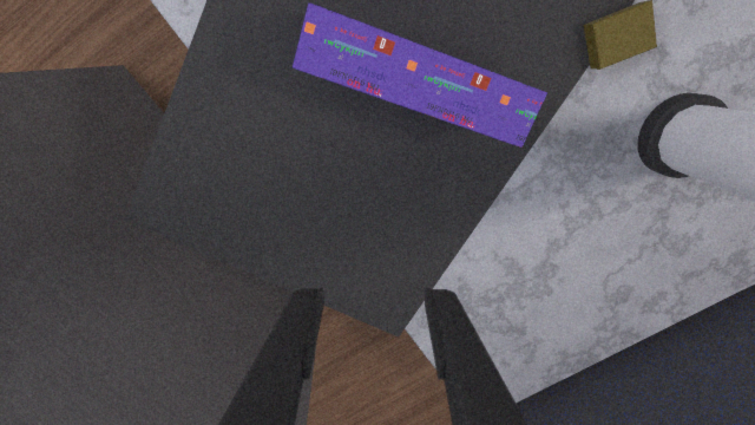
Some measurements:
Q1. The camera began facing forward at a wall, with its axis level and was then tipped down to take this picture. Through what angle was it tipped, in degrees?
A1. ~68°

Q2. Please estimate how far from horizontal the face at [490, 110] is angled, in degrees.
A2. ~0°

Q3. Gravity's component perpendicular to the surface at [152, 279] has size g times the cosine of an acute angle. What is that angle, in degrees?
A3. ~90°

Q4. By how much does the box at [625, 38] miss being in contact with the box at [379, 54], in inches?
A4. ~3.6 inches

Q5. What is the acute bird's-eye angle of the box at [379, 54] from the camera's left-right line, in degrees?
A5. ~19°

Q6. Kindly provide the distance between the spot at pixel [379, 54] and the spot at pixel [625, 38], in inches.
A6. ~10.2 inches

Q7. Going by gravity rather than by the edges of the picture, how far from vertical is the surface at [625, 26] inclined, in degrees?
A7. ~90°

